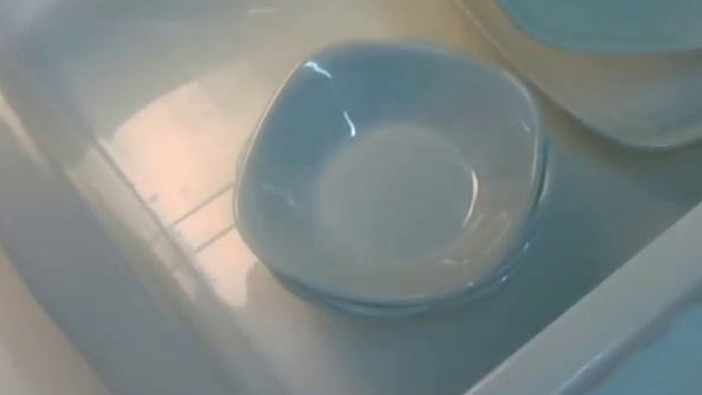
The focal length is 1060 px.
Query: Looking at this photo, what's the depth of the surface at (x=402, y=184)? Use m. Round it. Number only.
Result: 0.47
Query: Estimate how far from the lens the surface at (x=376, y=275) is. Use m. Round it. Number only.
Result: 0.45
Query: Let me know whether the surface at (x=355, y=347) is farther from the camera than 1 meter. (Y/N)
Result: N
Query: Could you tell me how far apart the surface at (x=651, y=173) and the surface at (x=339, y=186) really are? Use m. Round it. Number only.
Result: 0.14
